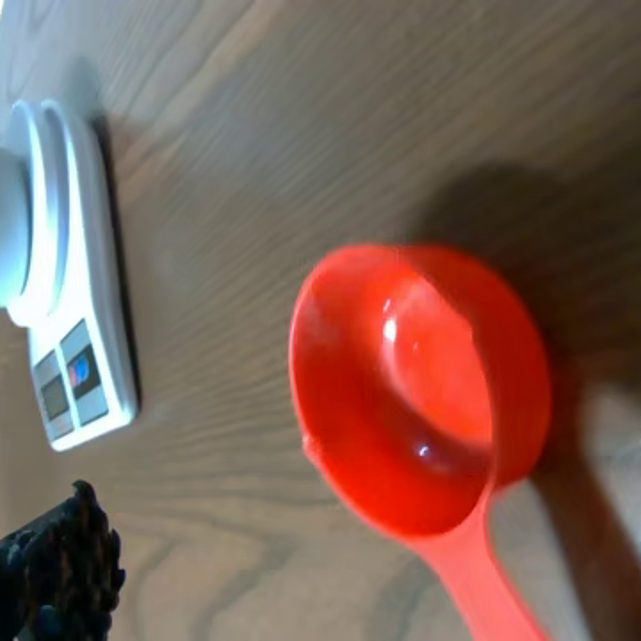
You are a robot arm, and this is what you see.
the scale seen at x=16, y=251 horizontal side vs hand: left
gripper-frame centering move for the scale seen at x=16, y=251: left by 0.208 m and down by 0.031 m
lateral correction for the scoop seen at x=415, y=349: right by 0.010 m
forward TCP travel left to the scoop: 0.061 m
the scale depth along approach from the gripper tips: 0.241 m
